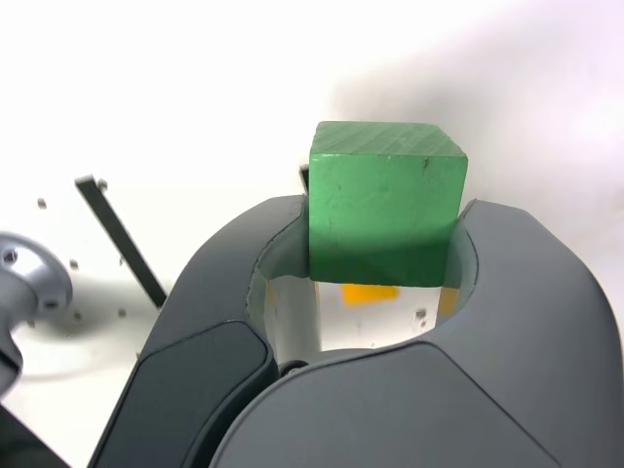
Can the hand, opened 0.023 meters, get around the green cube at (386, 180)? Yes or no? no
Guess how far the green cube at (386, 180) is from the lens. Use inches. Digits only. 3.8
